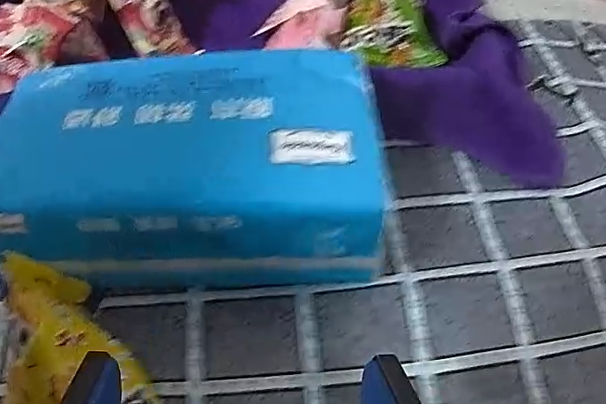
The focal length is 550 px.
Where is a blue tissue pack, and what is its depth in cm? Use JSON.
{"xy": [213, 170], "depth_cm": 17.9}
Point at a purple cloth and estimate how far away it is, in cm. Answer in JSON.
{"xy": [473, 106], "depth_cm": 23.2}
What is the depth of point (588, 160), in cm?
23.6
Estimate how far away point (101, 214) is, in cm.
17.8
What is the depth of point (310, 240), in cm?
18.3
